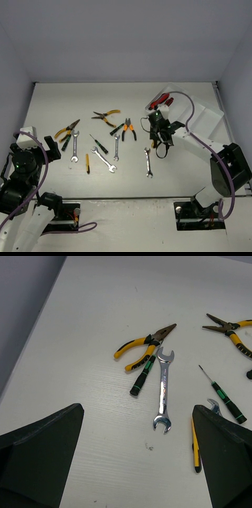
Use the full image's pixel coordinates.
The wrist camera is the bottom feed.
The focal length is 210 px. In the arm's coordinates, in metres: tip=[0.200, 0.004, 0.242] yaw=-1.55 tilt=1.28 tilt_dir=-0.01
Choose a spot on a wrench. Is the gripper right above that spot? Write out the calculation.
Wrench: at (163, 390)
Spot straight below the gripper: (127, 445)
Gap right in the picture ~ 0.067 m
Gap up in the picture ~ 0.108 m
Picture right, in the arm's axes = (cos(yaw), sin(yaw)) = (cos(-1.55), sin(-1.55)) = (0.021, -1.000)
Picture up, in the arm's axes = (-sin(yaw), cos(yaw)) = (1.000, 0.021)
Move = gap right * picture right + gap up * picture up = 0.067 * (0.021, -1.000) + 0.108 * (1.000, 0.021) = (0.109, -0.065) m
New position = tip + move = (0.200, 0.004) + (0.109, -0.065) = (0.309, -0.061) m
Length of the move = sqrt(0.109**2 + (-0.065)**2) = 0.127 m
Lined up (within 0.02 m)? 0.127 >= 0.02, so no
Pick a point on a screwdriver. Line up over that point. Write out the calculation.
Screwdriver: at (222, 394)
Spot straight below the gripper: (127, 445)
Gap right in the picture ~ 0.185 m
Gap up in the picture ~ 0.099 m
Picture right, in the arm's axes = (cos(yaw), sin(yaw)) = (cos(-1.55), sin(-1.55)) = (0.021, -1.000)
Picture up, in the arm's axes = (-sin(yaw), cos(yaw)) = (1.000, 0.021)
Move = gap right * picture right + gap up * picture up = 0.185 * (0.021, -1.000) + 0.099 * (1.000, 0.021) = (0.103, -0.183) m
New position = tip + move = (0.200, 0.004) + (0.103, -0.183) = (0.303, -0.179) m
Length of the move = sqrt(0.103**2 + (-0.183)**2) = 0.210 m
Already lined up (within 0.02 m)? 0.210 >= 0.02, so no
